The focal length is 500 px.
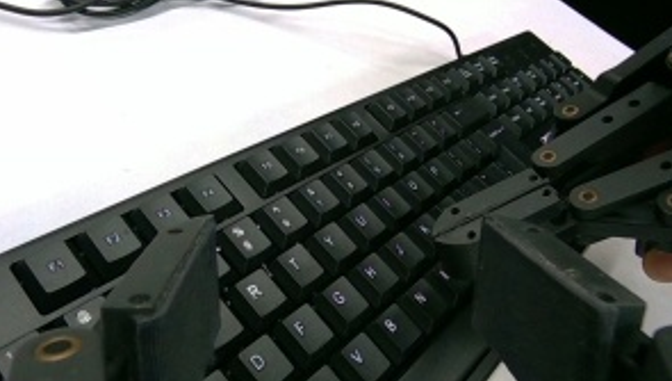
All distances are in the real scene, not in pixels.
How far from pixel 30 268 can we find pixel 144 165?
74 millimetres

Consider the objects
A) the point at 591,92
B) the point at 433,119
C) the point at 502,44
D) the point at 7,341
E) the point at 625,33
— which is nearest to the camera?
the point at 7,341

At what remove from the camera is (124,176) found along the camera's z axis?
0.640 feet

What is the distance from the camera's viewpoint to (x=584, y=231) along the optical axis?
158mm

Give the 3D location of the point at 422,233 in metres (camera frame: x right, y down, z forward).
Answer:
(0.035, 0.018, 0.206)

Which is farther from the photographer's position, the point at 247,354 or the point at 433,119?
the point at 433,119

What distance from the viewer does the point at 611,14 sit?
642 millimetres

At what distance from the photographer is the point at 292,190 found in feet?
0.645

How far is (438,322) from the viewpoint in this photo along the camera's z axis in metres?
0.183

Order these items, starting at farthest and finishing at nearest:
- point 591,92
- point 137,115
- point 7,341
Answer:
point 137,115 > point 591,92 > point 7,341

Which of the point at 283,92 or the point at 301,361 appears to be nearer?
the point at 301,361

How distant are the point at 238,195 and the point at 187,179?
0.019m

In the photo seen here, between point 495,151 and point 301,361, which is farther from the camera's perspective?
point 495,151

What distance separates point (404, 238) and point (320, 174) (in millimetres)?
44

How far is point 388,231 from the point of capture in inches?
7.96

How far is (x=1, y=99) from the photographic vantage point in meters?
0.197

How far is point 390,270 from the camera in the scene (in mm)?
187

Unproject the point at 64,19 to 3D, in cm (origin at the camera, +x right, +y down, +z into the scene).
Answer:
(-13.5, -8.5, 24.1)

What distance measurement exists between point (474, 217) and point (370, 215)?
4.6 cm

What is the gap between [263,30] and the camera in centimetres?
29.8

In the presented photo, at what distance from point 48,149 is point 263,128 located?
0.095m

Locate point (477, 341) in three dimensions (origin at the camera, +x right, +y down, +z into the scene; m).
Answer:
(0.052, 0.056, 0.184)

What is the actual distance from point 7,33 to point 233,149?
116mm
